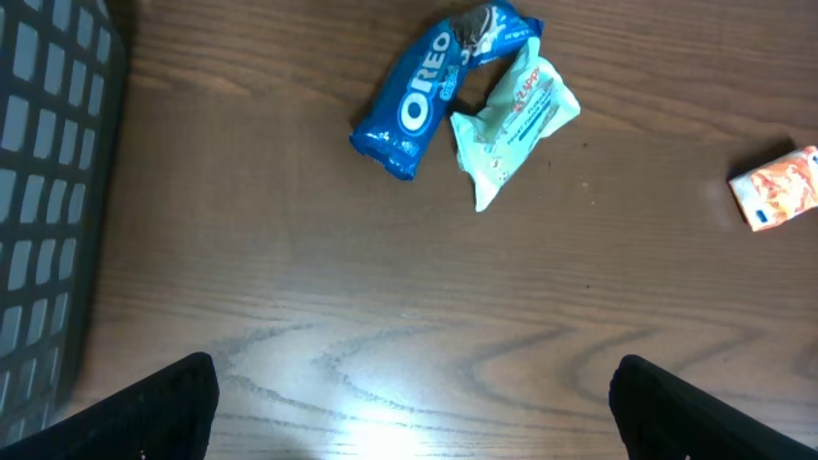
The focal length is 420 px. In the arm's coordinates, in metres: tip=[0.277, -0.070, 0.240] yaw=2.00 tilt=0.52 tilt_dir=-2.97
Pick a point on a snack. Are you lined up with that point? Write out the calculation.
Snack: at (532, 104)
Where the gripper would land: (365, 283)
Error right in the image ≈ 0.120 m
Error up in the image ≈ 0.140 m
Image right, in the arm's axes = (cos(yaw), sin(yaw)) = (cos(2.00), sin(2.00)) = (-0.416, 0.909)
Image up, in the arm's axes = (-sin(yaw), cos(yaw)) = (-0.909, -0.416)
Move = error right * image right + error up * image up = 0.120 * (-0.416, 0.909) + 0.140 * (-0.909, -0.416) = (-0.177, 0.051) m
Goal = tip + move = (0.277, -0.070) + (-0.177, 0.051) = (0.100, -0.019) m
Length of the move = sqrt((-0.177)^2 + 0.051^2) = 0.184 m
Lined up (within 0.02 m)? 0.184 >= 0.02, so no
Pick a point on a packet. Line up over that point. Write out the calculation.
Packet: at (487, 32)
Where the gripper would land: (365, 283)
Error right in the image ≈ 0.086 m
Error up in the image ≈ 0.195 m
Image right, in the arm's axes = (cos(yaw), sin(yaw)) = (cos(2.00), sin(2.00)) = (-0.416, 0.909)
Image up, in the arm's axes = (-sin(yaw), cos(yaw)) = (-0.909, -0.416)
Move = error right * image right + error up * image up = 0.086 * (-0.416, 0.909) + 0.195 * (-0.909, -0.416) = (-0.213, -0.003) m
Goal = tip + move = (0.277, -0.070) + (-0.213, -0.003) = (0.064, -0.073) m
Length of the move = sqrt((-0.213)^2 + (-0.003)^2) = 0.213 m
Already lined up (within 0.02 m)? 0.213 >= 0.02, so no
